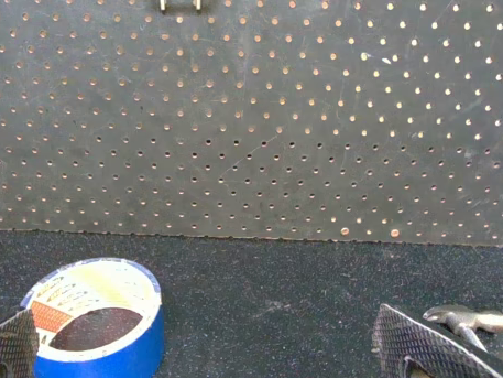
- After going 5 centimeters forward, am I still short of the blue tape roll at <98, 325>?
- yes
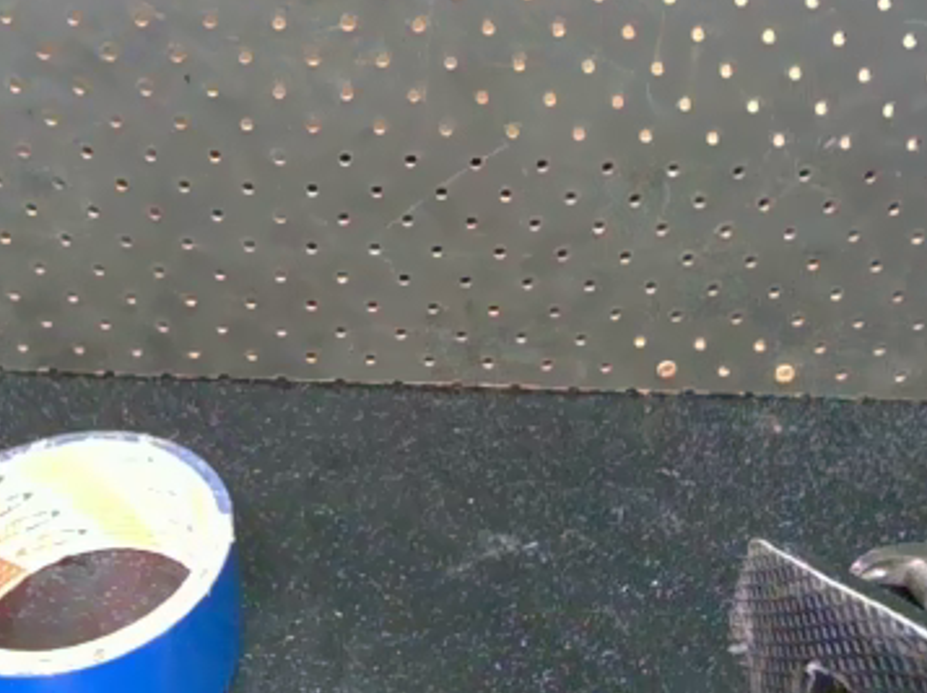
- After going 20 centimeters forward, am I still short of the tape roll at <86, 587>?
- no
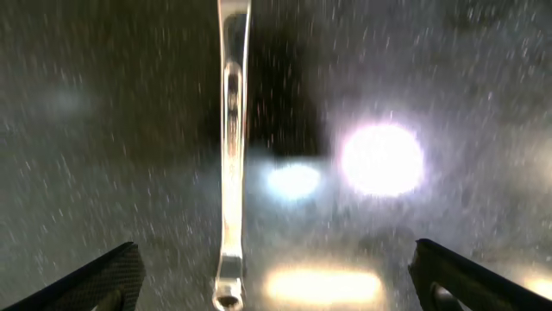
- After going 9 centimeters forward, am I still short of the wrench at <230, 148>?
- no
